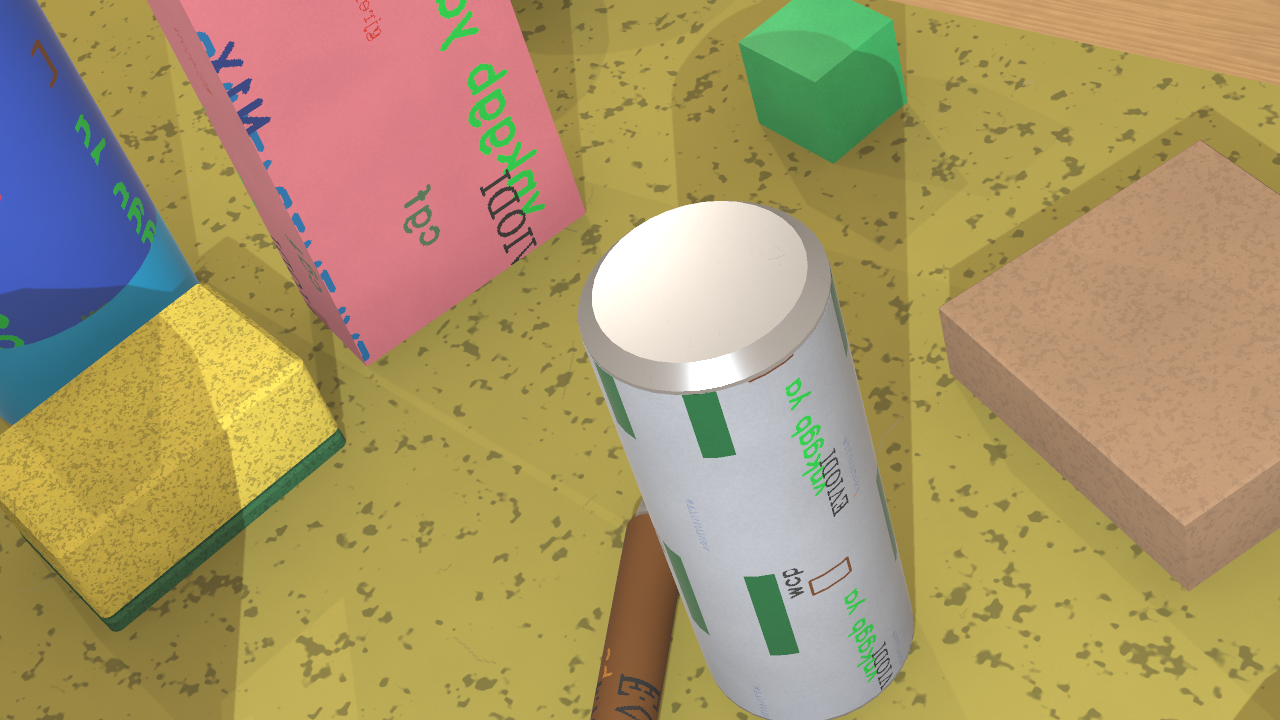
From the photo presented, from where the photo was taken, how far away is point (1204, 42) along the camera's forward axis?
5.084 ft

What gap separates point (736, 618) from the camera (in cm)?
45.2

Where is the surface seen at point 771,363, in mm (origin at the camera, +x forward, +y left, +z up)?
(390, -26, -1)

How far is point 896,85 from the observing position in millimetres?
618

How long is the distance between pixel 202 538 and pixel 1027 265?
0.791 feet

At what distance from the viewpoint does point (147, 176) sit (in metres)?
0.69

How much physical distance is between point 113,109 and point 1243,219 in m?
0.41

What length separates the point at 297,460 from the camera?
1.880 ft

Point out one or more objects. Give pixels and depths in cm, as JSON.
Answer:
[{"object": "can", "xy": [753, 453], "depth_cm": 40.6}, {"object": "block", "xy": [824, 74], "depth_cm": 59.2}]

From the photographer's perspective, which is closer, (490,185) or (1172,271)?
(1172,271)

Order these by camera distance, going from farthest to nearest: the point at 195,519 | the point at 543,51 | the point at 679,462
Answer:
the point at 543,51 > the point at 195,519 > the point at 679,462

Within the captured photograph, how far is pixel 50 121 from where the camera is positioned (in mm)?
554

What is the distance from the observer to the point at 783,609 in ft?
1.46

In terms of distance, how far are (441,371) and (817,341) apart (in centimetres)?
22.0

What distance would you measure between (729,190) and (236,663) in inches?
8.18

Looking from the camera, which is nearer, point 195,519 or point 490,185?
point 195,519

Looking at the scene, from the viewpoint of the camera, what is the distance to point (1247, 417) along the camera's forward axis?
0.48m

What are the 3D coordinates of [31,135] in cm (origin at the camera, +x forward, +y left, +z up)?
(54.9, 16.8, 6.2)
